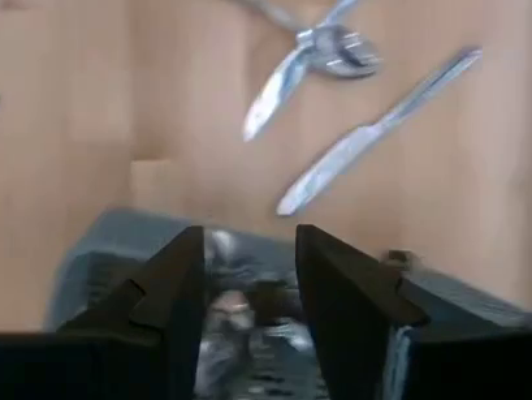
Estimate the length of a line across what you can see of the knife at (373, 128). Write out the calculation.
Actual span: about 22.1 cm
Opposite edges: (277, 210), (471, 47)
Span in the image = sqrt((471 - 277)^2 + (210 - 47)^2) = 253 px
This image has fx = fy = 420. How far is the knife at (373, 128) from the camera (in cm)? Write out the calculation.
Distance = focal length * actual span / span in the image = 420 * 22.1 / 253 = 36.7 cm
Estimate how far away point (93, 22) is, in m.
0.32
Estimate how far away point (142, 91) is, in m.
0.33
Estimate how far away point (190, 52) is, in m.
0.33
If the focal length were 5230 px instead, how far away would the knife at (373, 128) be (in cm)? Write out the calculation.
Distance = focal length * actual span / span in the image = 5230 * 22.1 / 253 = 456.8 cm
